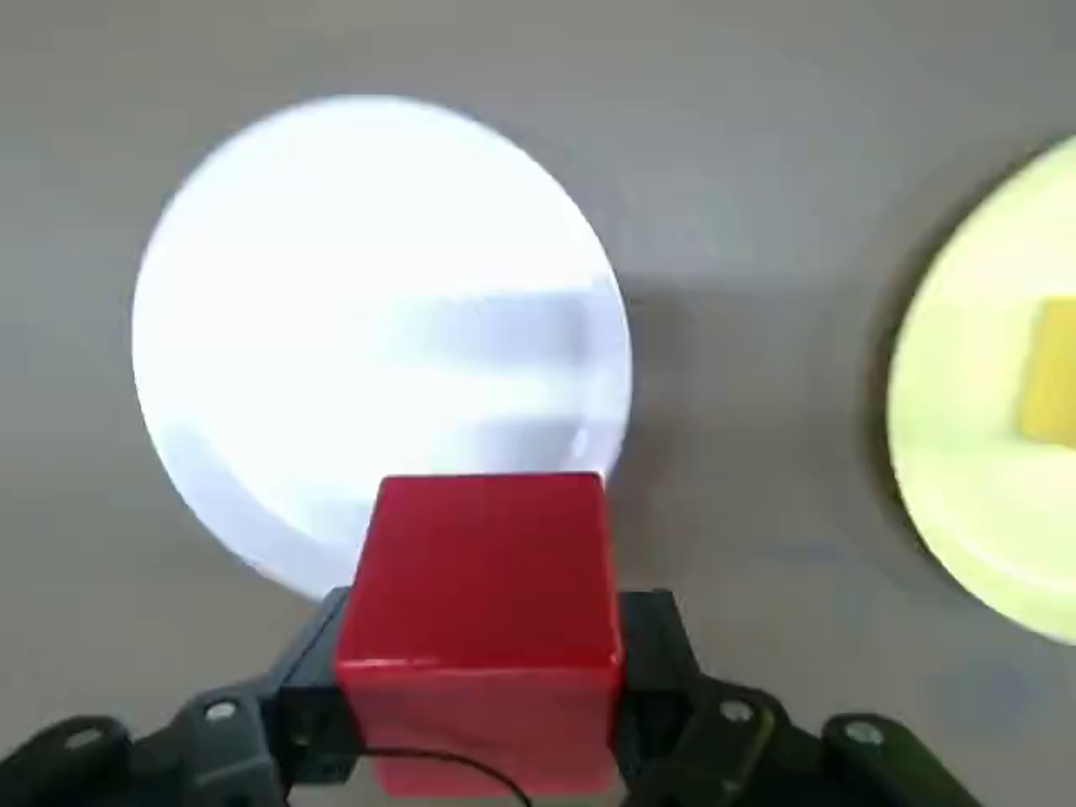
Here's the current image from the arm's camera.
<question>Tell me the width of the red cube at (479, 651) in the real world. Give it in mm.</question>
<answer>46 mm</answer>
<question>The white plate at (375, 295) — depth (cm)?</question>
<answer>24.2 cm</answer>
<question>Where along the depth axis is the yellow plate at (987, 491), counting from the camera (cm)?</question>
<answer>23.6 cm</answer>
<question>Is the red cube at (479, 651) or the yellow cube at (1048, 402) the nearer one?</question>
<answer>the red cube</answer>
